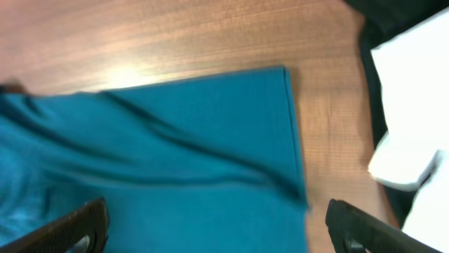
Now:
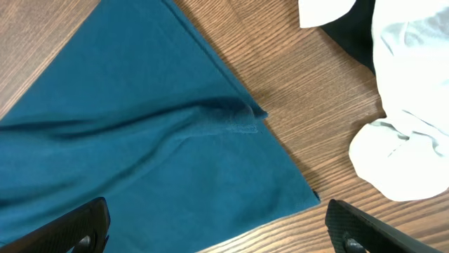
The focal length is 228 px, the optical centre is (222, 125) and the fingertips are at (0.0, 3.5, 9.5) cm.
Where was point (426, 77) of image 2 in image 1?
out of view
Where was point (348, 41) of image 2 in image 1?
[399, 207]
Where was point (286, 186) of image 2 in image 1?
out of view
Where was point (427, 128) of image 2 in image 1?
out of view
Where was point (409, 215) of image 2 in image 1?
out of view
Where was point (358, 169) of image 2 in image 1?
out of view
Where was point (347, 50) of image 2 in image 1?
[395, 210]
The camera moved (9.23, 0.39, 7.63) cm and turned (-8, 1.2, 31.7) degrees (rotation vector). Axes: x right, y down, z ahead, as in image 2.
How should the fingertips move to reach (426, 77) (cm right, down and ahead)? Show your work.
Same point in image 1: out of view, so can't triangulate
Depth by eye: about 17.8 cm
Right of the camera: about 16.1 cm
Down from the camera: about -3.8 cm
Offset = (right, down, depth) - fingertips = (16.1, -3.8, 17.8) - (0.0, 3.5, 9.5) = (16.1, -7.3, 8.3) cm
Between the fingers? no
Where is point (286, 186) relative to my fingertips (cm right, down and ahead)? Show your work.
Same point in image 1: out of view, so can't triangulate
Depth by eye: about 25.4 cm
Right of the camera = (x - centre x) * depth / focal length = (286 - 222) * 25.4 / 228 = 7.1 cm
Down from the camera = (y - centre y) * depth / focal length = (186 - 125) * 25.4 / 228 = 6.8 cm
Offset = (right, down, depth) - fingertips = (7.1, 6.8, 25.4) - (0.0, 3.5, 9.5) = (7.1, 3.3, 15.9) cm
Between the fingers? no
